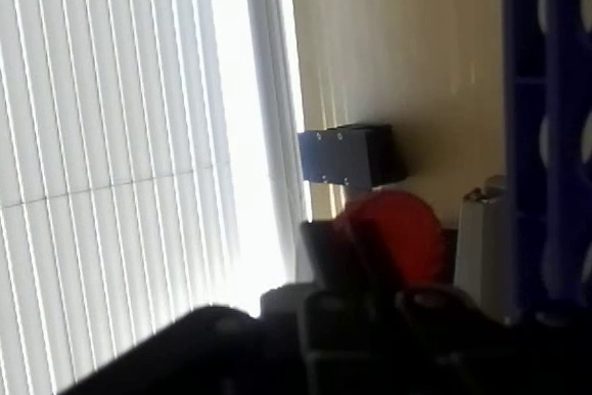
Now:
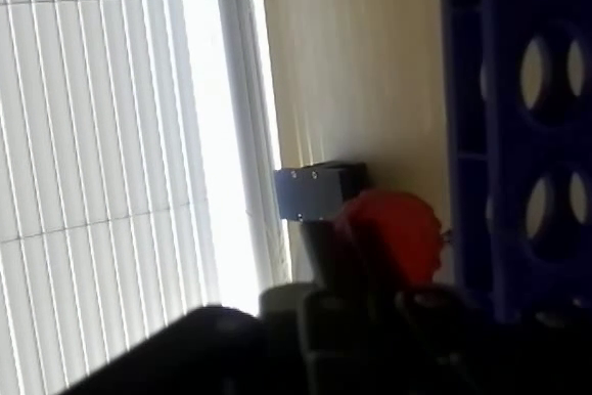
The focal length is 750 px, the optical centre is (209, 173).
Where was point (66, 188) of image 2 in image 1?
[91, 150]
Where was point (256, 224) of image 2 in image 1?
[277, 187]
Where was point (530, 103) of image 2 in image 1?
[588, 29]
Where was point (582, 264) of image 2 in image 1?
out of view
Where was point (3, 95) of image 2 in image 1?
[30, 56]
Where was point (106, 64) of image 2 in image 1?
[131, 27]
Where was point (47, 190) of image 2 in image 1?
[72, 152]
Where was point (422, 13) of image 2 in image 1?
out of view
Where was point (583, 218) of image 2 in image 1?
out of view
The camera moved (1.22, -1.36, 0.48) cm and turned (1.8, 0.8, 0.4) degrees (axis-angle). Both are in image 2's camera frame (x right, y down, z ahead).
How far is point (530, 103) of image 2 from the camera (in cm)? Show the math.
Same point in image 1: (588, 29)
Lens distortion: small
With the camera's turn undone = (588, 29) rotated by (-1.8, -0.8, -0.4) degrees = (572, 52)
Shift in y = 52 − 103 = -51 px
Pixels from centre = 52 − 173 = -121 px
Depth = (focal length × move down − pixels from centre × move ahead) ÷ shift = (750 × (-1.36) − (-121) × 0.48) ÷ (-51) = (-1020 − (-58.08)) ÷ (-51) = -961.92 ÷ (-51) = 18.9 cm
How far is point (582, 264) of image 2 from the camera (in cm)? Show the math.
Same point in image 1: out of view, so can't triangulate
Depth ≈ 19.5 cm
